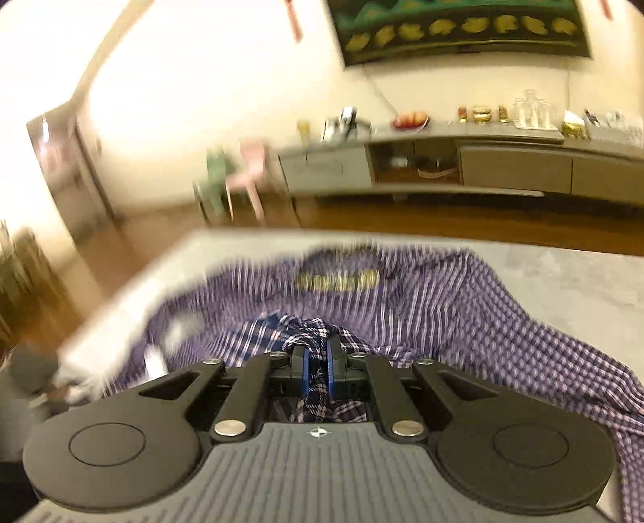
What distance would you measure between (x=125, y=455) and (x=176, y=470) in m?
0.013

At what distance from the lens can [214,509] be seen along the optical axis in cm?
3.8

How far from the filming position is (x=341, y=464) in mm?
51

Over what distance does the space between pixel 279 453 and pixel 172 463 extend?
2.2cm

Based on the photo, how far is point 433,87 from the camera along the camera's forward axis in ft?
4.786

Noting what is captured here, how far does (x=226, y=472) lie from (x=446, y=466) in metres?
0.043

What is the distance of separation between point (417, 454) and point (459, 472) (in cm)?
1.1

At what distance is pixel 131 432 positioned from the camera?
0.165ft

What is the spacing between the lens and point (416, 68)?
142.1 centimetres

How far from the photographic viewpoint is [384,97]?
162.5 centimetres

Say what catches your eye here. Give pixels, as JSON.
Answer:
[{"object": "long low sideboard", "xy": [462, 165]}, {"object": "grey table", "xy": [583, 274]}]

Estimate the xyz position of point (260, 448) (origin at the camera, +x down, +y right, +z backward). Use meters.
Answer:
(0.036, -0.014, -0.054)

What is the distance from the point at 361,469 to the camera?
0.050 metres

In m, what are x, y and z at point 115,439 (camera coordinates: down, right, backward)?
(0.036, -0.047, -0.047)

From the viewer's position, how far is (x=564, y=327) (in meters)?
0.325
